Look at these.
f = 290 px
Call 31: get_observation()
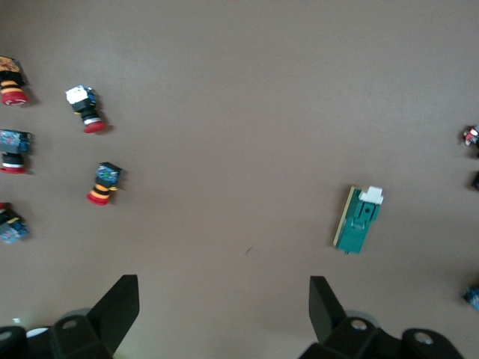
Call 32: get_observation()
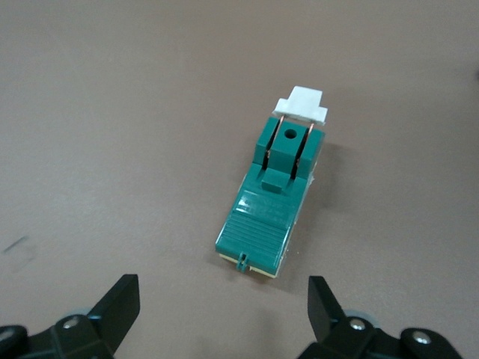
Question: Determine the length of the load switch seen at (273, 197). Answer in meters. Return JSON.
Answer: {"value_m": 0.143}

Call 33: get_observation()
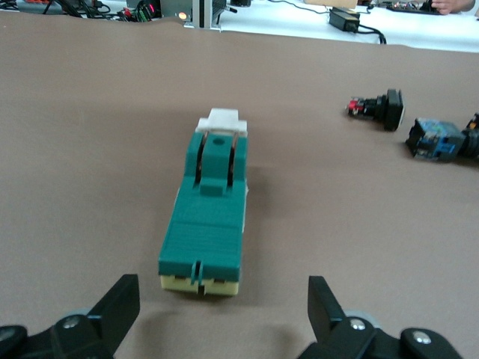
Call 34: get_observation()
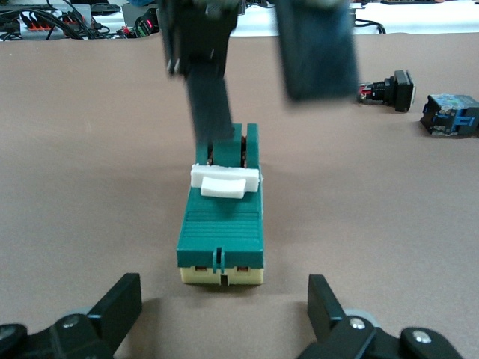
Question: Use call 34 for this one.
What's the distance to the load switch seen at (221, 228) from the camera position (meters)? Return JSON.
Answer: {"value_m": 0.152}

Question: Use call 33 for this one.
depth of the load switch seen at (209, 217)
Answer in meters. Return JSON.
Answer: {"value_m": 0.174}

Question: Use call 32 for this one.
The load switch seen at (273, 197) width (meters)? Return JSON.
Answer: {"value_m": 0.044}

